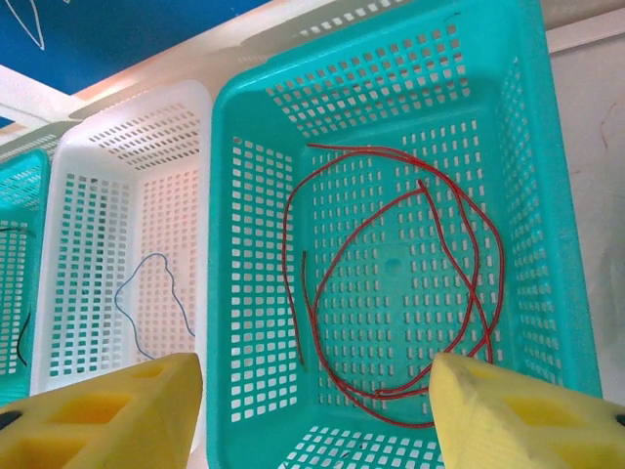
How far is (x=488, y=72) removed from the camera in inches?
11.68

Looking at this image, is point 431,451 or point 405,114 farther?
point 405,114

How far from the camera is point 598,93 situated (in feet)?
0.982

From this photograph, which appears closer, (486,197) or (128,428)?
(128,428)

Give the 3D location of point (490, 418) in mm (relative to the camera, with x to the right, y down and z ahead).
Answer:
(30, 31, 64)

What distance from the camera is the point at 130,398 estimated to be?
70 millimetres

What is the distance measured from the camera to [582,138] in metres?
0.299

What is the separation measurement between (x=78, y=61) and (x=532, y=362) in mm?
485

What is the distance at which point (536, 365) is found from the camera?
25.8 cm

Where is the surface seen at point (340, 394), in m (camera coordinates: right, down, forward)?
(0.028, 0.151, 0.361)

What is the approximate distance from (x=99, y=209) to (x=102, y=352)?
18.5 cm

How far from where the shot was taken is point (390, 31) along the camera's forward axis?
279 millimetres

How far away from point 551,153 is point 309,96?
0.207 meters

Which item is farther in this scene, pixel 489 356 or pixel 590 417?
pixel 489 356

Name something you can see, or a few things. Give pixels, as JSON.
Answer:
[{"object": "single blue-grey cable", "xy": [173, 284]}]

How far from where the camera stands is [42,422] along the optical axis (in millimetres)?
62

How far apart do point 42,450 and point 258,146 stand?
13.36 inches

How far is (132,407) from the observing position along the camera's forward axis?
0.066 meters
